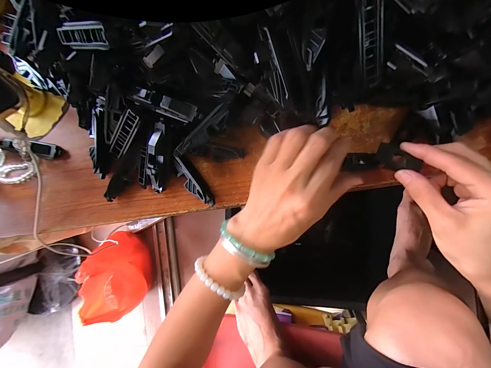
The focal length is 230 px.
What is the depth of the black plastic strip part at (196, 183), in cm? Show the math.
Edge pixels: (174, 156), (211, 206)
Actual span ≈ 7.0 cm
Span in pixels = √((211 - 174)² + (206 - 156)²) = 62 px
Distance = focal length · actual span / span in pixels = 230 · 7.0 / 62 = 26.0 cm
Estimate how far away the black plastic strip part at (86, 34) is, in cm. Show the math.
Edge pixels: (58, 35), (106, 35)
Actual span ≈ 4.3 cm
Span in pixels = 106 - 58 = 48 px
Distance = focal length · actual span / span in pixels = 230 · 4.3 / 48 = 20.6 cm
